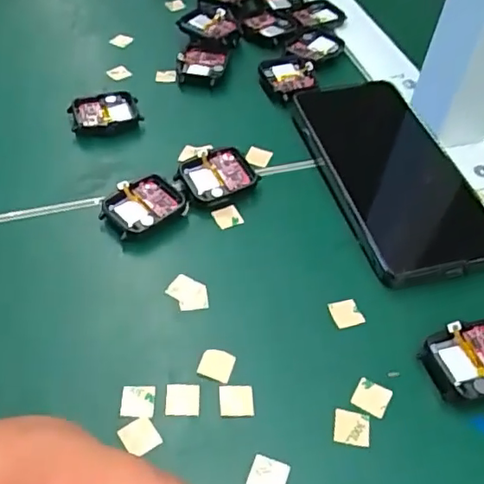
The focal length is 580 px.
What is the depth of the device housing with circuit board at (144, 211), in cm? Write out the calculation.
Endpoints: (99, 218), (175, 187)
Real size ~ 4.9 cm
Size in pixels = sqrt((175 - 99)**2 + (218 - 187)**2) = 82 px
Depth = focal length * real size / size in pixels = 580 * 4.9 / 82 = 34.7 cm
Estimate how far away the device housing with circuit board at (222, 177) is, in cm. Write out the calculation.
Endpoints: (186, 193), (245, 159)
Real size ~ 4.3 cm
Size in pixels = sqrt((245 - 186)**2 + (193 - 159)**2) = 68 px
Depth = focal length * real size / size in pixels = 580 * 4.3 / 68 = 36.7 cm
